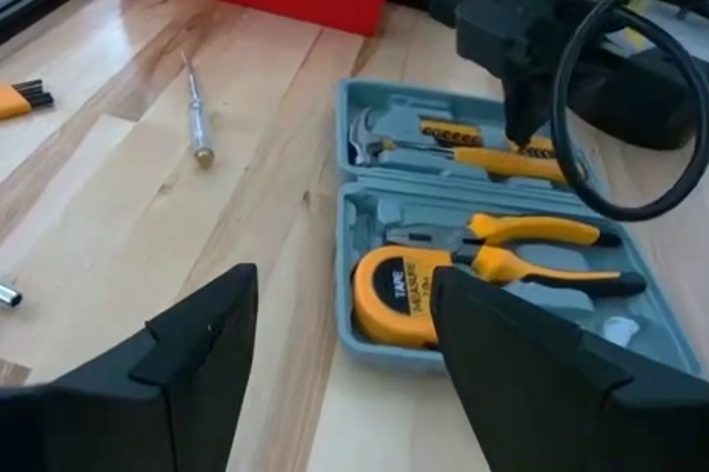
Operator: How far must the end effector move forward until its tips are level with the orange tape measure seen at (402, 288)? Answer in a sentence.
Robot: The approach-axis offset between the TCP and the orange tape measure seen at (402, 288) is 0.146 m.
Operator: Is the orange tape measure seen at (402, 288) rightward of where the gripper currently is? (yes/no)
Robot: yes
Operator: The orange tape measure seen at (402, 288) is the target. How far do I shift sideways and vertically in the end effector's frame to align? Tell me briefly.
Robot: Go 0.041 m to the right and 0.085 m down.
